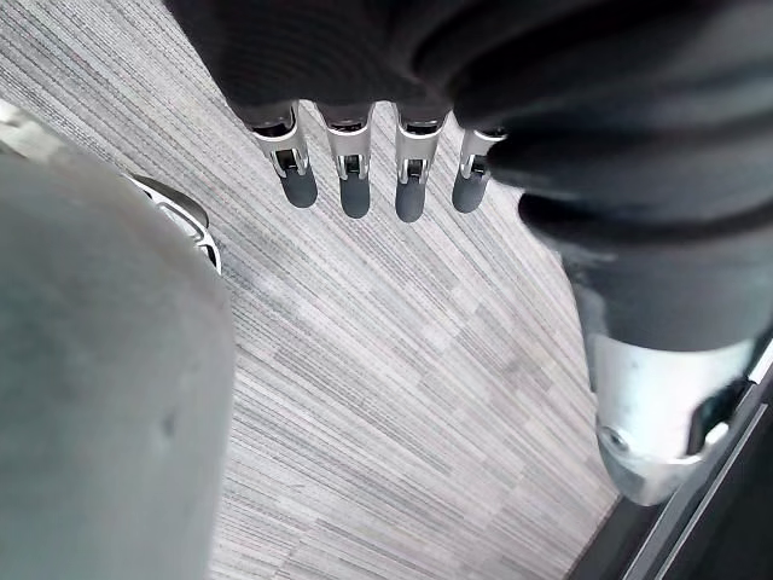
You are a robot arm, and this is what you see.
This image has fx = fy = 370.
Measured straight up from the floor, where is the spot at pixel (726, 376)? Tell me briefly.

Its height is 61.2 centimeters.

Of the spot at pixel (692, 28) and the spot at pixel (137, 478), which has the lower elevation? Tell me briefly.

The spot at pixel (137, 478) is lower.

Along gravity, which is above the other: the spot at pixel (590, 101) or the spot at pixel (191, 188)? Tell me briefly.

The spot at pixel (590, 101) is higher.

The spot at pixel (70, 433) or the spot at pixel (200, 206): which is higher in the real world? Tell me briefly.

It's the spot at pixel (70, 433).

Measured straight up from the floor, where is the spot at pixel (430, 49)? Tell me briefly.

Its height is 59.1 centimeters.

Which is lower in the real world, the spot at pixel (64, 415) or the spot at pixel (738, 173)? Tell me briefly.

The spot at pixel (64, 415) is lower.

